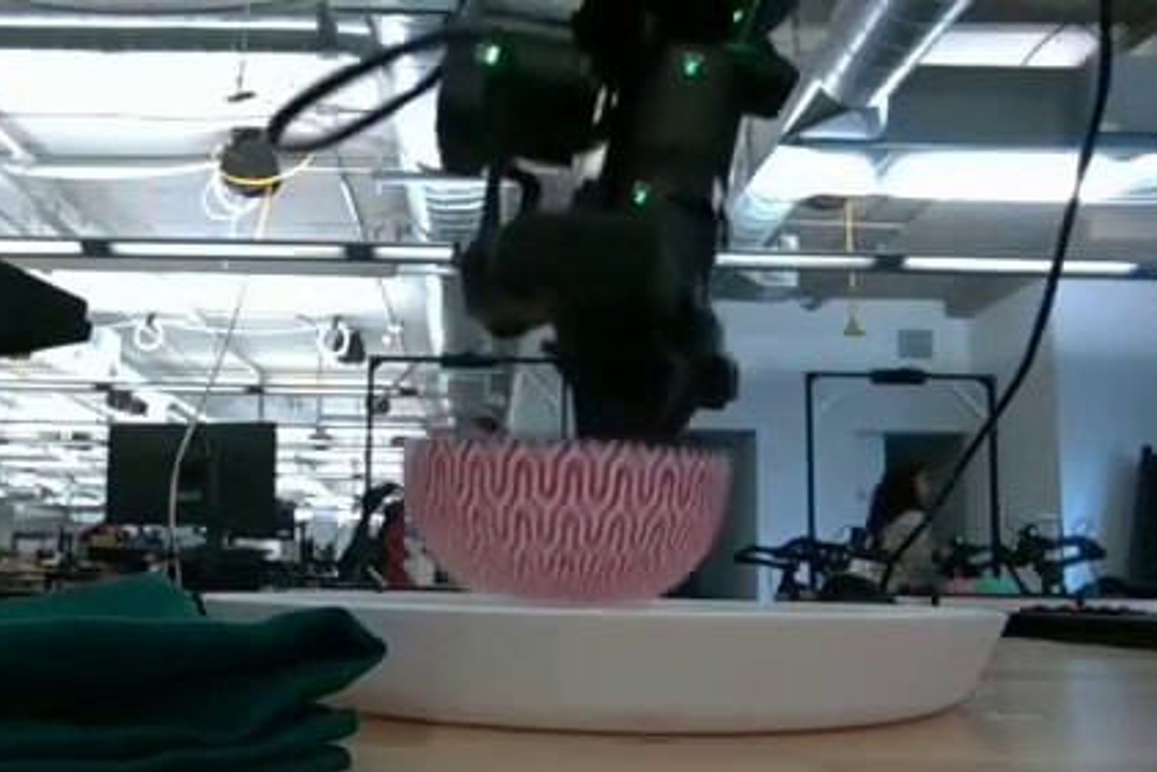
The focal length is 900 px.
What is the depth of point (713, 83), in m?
0.37
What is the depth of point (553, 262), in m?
0.31
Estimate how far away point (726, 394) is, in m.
0.44
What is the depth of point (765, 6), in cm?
39.8
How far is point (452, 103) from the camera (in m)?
0.39
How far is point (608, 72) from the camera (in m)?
0.40
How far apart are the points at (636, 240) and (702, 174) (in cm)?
9.6
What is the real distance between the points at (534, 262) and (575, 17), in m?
0.16
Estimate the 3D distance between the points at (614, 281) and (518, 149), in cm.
13.1
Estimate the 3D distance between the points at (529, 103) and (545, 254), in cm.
10.7
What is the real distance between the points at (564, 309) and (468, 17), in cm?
13.1
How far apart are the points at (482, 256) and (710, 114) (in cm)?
11.1
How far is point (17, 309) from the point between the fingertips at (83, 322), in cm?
3.9
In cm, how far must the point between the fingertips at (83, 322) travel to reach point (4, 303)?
4.4
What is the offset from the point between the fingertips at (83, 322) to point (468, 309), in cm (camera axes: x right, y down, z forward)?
19.5, 0.4, -5.2
